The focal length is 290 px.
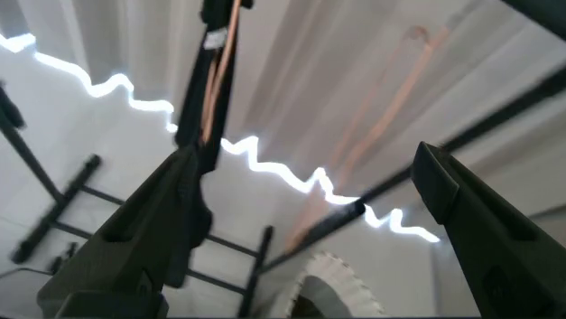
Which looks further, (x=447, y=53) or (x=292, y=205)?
(x=292, y=205)

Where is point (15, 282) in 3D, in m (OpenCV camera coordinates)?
(-0.791, 0.364, 0.854)

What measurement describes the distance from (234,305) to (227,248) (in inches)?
7.95

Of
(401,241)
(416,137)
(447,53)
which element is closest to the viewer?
(447,53)

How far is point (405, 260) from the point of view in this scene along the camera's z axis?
1398mm

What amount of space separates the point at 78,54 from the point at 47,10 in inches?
6.47

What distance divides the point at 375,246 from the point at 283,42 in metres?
1.000

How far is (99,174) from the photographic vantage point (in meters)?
1.072

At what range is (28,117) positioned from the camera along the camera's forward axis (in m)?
1.064

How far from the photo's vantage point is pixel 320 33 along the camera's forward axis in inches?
33.60

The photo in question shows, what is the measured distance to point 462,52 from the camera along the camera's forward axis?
77.5 cm

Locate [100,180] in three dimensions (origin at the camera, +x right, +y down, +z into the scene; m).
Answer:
(-0.669, 0.076, 1.065)

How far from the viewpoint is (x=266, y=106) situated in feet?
3.667

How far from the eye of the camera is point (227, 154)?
129.4 centimetres

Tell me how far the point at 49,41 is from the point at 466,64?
147.4 cm

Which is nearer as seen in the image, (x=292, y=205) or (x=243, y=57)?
(x=243, y=57)

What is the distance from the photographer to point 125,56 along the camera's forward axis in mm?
1144

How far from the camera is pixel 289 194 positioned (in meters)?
1.311

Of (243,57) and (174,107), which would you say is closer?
(243,57)

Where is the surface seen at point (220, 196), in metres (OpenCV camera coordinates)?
(-0.255, 0.151, 1.201)

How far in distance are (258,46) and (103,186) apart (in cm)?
75.0

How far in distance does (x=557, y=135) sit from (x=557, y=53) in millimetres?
289

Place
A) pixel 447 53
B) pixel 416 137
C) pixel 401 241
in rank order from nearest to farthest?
pixel 447 53
pixel 416 137
pixel 401 241
